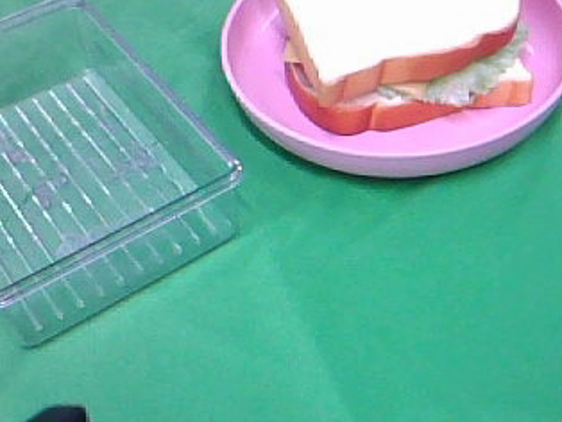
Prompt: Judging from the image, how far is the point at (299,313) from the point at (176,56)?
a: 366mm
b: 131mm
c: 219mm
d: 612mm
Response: c

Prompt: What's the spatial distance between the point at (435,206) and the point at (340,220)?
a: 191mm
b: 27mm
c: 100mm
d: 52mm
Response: d

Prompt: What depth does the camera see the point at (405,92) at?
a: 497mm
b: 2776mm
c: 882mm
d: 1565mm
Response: a

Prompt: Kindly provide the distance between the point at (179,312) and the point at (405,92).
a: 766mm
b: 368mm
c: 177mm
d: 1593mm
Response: c

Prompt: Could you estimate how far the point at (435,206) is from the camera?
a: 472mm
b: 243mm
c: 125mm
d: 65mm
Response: a

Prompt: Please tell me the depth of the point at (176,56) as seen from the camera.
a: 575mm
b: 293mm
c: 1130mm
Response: a

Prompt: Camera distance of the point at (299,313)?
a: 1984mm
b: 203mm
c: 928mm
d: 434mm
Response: d

